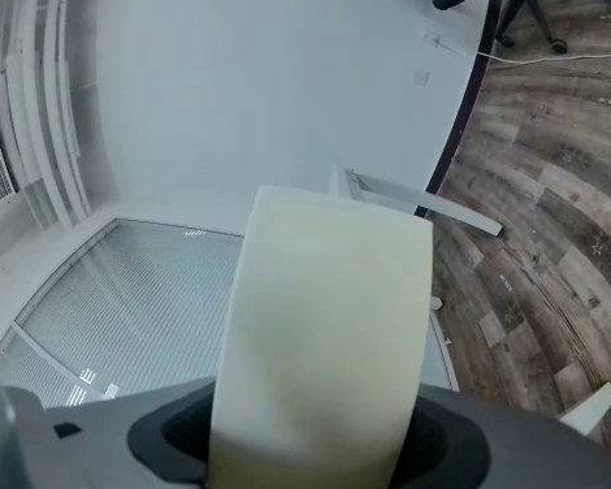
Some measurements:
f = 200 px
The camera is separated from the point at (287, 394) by 5.7 centimeters.
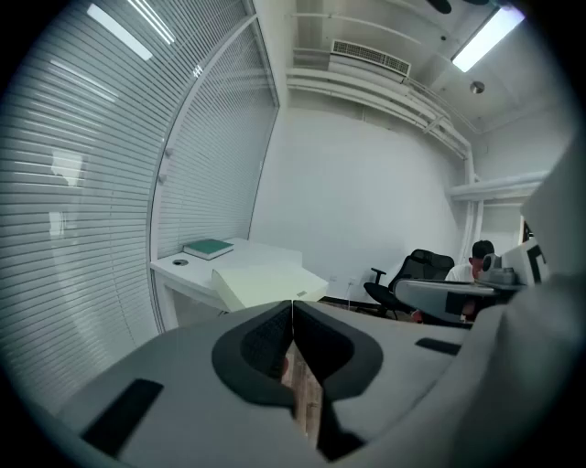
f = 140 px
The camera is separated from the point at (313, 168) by 151.0 centimeters.
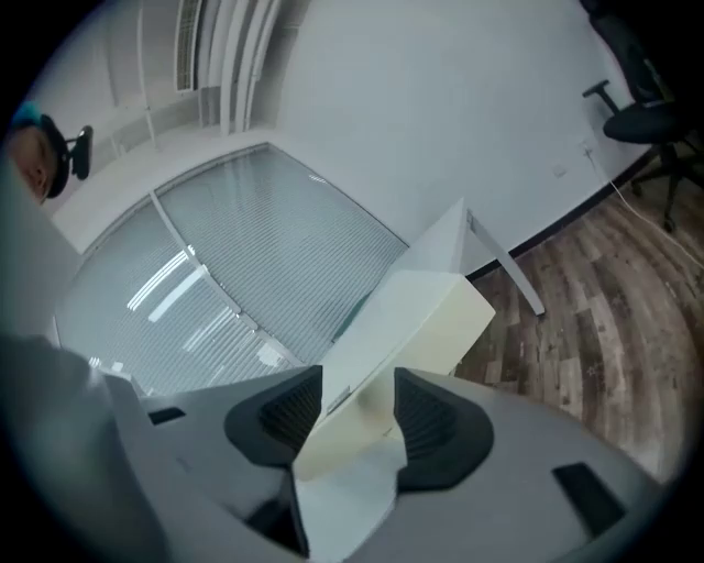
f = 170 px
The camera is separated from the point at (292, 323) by 73.1 centimeters.
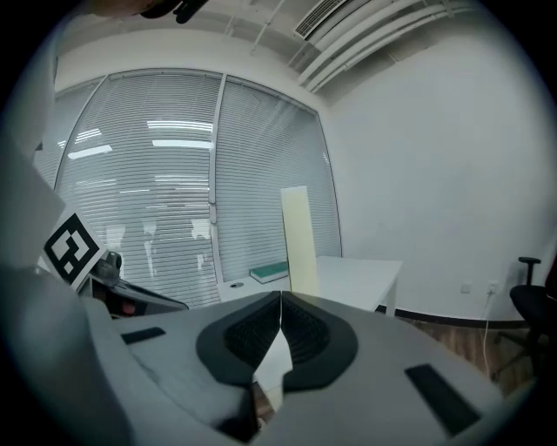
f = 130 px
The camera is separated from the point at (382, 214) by 93.8 centimeters.
